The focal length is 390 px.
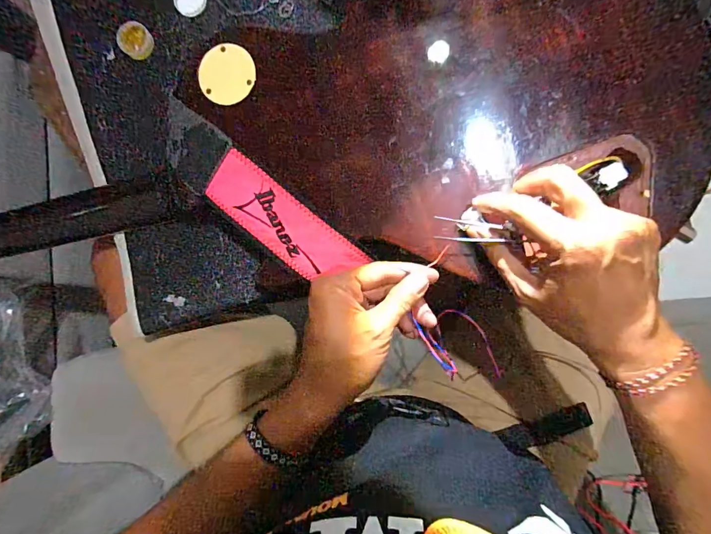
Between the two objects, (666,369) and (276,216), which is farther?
(276,216)

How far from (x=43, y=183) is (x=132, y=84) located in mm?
477

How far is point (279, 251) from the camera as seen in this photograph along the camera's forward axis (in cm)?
33.6

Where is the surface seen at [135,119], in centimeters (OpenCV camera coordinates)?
(-23.3, -15.5, 40.0)

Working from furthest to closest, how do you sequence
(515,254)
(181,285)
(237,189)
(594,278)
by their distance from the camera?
1. (181,285)
2. (237,189)
3. (515,254)
4. (594,278)

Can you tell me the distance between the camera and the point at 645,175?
31.9 centimetres

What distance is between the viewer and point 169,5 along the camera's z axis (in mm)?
401

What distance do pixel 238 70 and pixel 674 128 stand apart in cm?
35.1

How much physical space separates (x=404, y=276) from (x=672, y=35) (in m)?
0.275

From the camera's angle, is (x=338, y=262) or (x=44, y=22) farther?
(x=44, y=22)

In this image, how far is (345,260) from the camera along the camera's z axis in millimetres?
338

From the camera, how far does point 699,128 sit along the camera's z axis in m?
0.311

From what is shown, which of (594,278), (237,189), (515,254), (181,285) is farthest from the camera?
(181,285)

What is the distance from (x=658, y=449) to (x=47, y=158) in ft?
3.177

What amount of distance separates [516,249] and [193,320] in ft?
1.002

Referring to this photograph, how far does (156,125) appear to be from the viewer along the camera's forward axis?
1.321 feet

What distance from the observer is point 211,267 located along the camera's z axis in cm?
39.5

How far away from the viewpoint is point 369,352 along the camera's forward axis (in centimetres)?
28.8

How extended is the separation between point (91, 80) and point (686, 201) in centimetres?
55.8

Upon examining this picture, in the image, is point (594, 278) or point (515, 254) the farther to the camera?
point (515, 254)

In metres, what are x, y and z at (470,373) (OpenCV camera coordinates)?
(0.136, 0.126, 0.482)

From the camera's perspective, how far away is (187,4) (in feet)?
1.318

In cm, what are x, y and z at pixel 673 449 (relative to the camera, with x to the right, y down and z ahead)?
(20.3, 11.6, 26.6)
